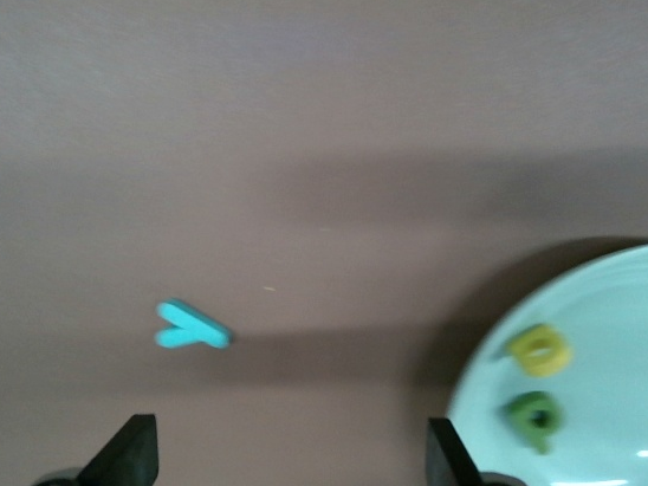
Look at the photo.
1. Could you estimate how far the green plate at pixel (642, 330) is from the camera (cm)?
Approximately 22.2cm.
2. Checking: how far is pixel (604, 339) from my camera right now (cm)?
I'd estimate 22.4cm.
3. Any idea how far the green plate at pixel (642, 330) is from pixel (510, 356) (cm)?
About 6.7cm, straight-line.
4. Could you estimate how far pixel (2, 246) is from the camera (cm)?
21.7cm.
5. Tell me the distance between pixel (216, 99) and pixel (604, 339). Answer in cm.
approx 21.8cm
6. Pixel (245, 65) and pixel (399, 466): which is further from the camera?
pixel (399, 466)
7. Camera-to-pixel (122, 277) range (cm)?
22.1cm, roughly.
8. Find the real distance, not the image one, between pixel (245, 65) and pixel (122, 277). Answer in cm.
Just about 11.5cm.
